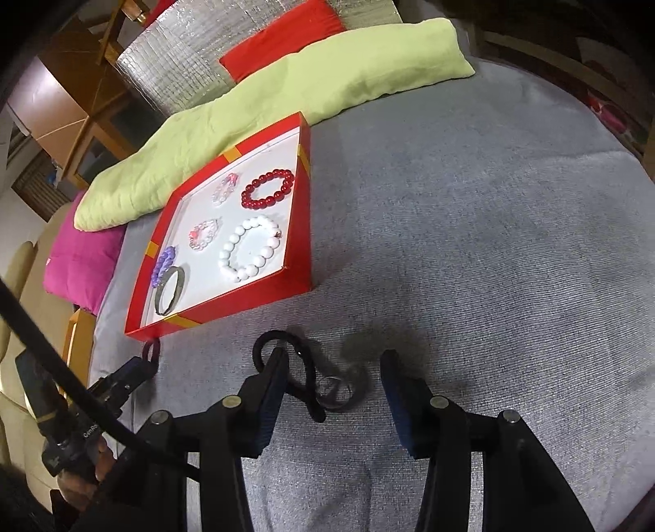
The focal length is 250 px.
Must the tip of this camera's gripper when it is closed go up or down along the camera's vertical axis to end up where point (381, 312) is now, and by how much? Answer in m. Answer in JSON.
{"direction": "up", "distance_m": 0.023}

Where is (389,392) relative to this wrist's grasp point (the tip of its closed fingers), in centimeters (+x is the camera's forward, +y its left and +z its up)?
(-3.7, -2.2, -0.5)

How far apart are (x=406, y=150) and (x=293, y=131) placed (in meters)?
0.177

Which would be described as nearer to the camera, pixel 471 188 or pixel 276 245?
pixel 471 188

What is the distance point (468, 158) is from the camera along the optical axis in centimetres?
17.0

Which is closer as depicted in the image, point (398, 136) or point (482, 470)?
point (482, 470)

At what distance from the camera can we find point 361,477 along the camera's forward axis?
0.104 metres

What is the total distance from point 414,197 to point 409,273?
67mm

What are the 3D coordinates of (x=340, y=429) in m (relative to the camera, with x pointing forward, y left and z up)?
(0.121, -0.005, -0.077)

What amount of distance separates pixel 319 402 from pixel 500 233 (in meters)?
0.153

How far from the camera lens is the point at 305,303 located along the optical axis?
16.8cm

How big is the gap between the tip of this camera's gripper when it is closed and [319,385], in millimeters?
23

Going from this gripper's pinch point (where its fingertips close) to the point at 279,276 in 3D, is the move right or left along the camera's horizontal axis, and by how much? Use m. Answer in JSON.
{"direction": "left", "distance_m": 0.033}

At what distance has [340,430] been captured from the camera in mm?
121

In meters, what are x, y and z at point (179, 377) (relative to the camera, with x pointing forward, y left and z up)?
(0.192, 0.141, -0.083)

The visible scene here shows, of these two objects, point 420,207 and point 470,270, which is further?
point 420,207

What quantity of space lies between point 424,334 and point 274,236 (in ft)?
0.446

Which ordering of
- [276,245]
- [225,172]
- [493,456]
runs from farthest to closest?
[225,172]
[276,245]
[493,456]

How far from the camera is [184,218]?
13.08 inches

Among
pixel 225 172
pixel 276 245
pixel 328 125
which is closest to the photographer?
pixel 276 245

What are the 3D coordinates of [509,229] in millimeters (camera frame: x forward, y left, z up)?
(131, -116, 38)

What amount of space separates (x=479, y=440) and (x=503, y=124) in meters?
0.277

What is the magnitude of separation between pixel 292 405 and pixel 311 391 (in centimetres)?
1.7

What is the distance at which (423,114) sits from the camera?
0.735 ft

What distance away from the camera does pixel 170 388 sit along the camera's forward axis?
192 millimetres

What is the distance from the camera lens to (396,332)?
135 mm

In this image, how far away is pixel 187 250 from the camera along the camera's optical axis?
27.6 centimetres
